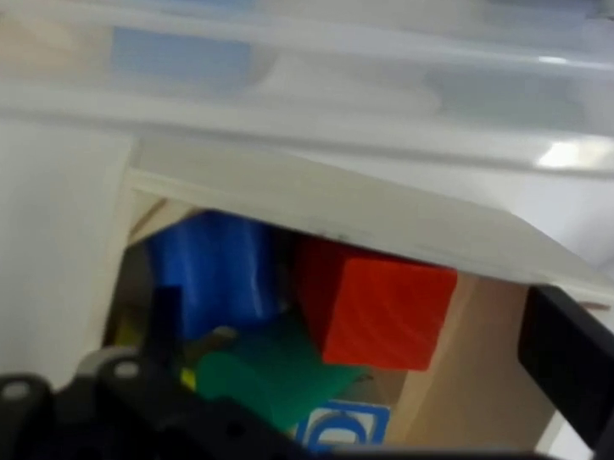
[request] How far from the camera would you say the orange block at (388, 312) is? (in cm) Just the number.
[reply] 14.2
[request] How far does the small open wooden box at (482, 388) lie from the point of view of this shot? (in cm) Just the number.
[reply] 20.2
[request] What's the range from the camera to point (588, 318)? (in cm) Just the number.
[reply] 14.6
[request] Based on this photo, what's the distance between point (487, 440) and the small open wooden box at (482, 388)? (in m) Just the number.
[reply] 0.015
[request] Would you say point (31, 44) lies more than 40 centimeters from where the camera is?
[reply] nope
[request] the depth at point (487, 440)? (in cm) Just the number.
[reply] 19.7
